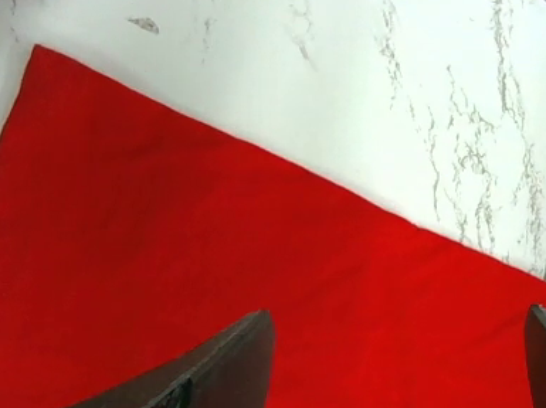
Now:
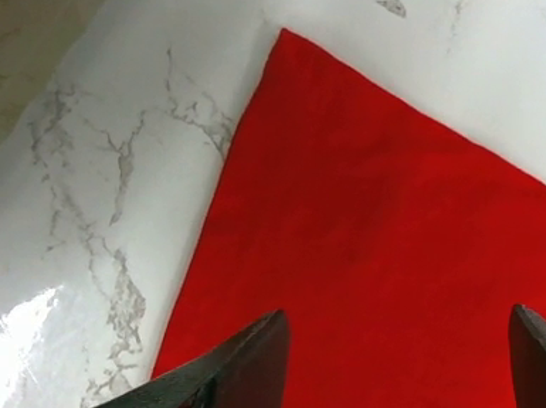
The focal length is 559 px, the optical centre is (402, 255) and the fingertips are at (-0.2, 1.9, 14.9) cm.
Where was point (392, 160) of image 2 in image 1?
[162, 158]
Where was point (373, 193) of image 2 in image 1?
[148, 188]
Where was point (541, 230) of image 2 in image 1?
[309, 208]
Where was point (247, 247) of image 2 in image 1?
[25, 247]
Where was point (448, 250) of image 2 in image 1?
[227, 232]
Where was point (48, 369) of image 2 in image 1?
out of view
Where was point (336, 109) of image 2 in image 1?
[101, 116]
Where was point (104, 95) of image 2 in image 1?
out of view
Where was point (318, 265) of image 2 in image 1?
[101, 258]
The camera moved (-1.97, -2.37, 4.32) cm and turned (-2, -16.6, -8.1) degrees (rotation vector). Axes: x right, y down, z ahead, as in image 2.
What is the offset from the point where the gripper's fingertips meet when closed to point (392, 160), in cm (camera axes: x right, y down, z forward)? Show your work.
In image 1: (162, 158)
Lens distortion: small
With the camera's turn undone = (162, 158) rotated by (2, 16.6, 8.1) degrees = (351, 126)
Parallax in x = 351 - 392 = -41 px
Pixels from centre = 351 - 402 = -51 px
Depth = (focal length × move right - pixels from centre × move ahead) / parallax = (559 × (-1.97) - (-51) × 4.32) / (-41) = (-1101.23 - (-220.32)) / (-41) = -880.91 / (-41) = 21.5 cm
Right of the camera = (x - centre x) × depth / focal length = (392 - 402) × 21.5 / 559 = -0.4 cm
Down from the camera = (y - centre y) × depth / focal length = (160 - 255) × 21.5 / 559 = -3.7 cm
From the fingertips = (right, down, depth) - fingertips = (-0.4, -3.7, 21.5) - (-0.2, 1.9, 14.9) = (-0.2, -5.6, 6.6) cm
Between the fingers? no
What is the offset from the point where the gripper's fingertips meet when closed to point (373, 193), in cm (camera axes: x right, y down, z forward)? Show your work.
In image 1: (148, 188)
Lens distortion: small
With the camera's turn undone = (148, 188) rotated by (2, 16.6, 8.1) degrees = (336, 152)
Parallax in y = 152 - 193 = -41 px
Pixels from centre = 152 - 255 = -103 px
Depth = (focal length × move down - pixels from centre × move ahead) / parallax = (559 × (-2.37) - (-103) × 4.32) / (-41) = (-1324.83 - (-444.96)) / (-41) = -879.87 / (-41) = 21.5 cm
Right of the camera = (x - centre x) × depth / focal length = (373 - 402) × 21.5 / 559 = -1.1 cm
Down from the camera = (y - centre y) × depth / focal length = (193 - 255) × 21.5 / 559 = -2.4 cm
From the fingertips = (right, down, depth) - fingertips = (-1.1, -2.4, 21.5) - (-0.2, 1.9, 14.9) = (-0.9, -4.3, 6.6) cm
Between the fingers? no
